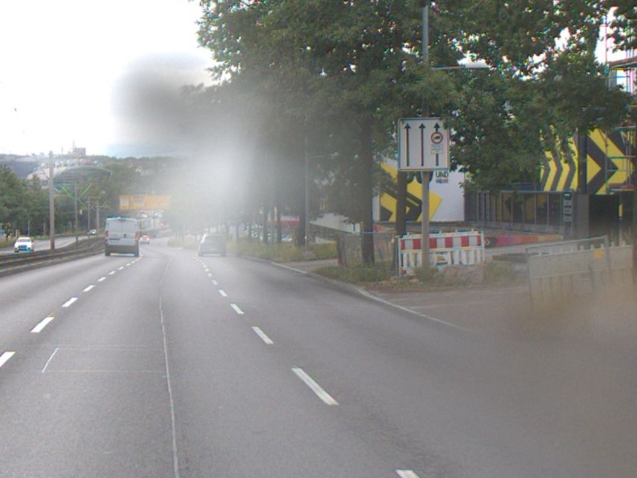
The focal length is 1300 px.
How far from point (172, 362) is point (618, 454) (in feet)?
20.6

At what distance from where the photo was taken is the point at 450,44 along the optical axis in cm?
3817

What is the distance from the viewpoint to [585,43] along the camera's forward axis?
827 inches

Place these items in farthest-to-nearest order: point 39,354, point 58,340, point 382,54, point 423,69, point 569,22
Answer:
point 382,54 > point 423,69 > point 569,22 > point 58,340 > point 39,354

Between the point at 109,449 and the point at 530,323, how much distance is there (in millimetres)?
12403

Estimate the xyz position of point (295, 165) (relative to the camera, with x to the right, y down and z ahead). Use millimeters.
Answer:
(-1185, -3536, 65414)

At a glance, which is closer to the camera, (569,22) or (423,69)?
(569,22)

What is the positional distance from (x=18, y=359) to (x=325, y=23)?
2200cm

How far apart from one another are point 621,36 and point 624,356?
465cm

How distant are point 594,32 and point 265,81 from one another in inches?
661

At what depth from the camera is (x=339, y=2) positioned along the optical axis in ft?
124

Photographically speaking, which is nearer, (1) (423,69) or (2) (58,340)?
(2) (58,340)

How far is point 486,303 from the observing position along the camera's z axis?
24900 mm

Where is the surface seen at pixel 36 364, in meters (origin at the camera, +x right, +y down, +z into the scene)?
(-3.07, 1.31, 13.96)

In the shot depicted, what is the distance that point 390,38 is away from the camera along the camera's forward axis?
3994 cm

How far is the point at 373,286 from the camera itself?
32047mm

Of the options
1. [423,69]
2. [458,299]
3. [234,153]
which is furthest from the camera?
[234,153]

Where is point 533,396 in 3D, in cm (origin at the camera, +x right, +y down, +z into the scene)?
(195, 137, 1224)

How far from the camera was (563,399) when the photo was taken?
39.7 ft

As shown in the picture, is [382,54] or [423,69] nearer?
[423,69]

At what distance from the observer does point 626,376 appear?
1401 centimetres

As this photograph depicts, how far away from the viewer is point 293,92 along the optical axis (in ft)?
110

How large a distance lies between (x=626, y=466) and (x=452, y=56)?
25.9 meters
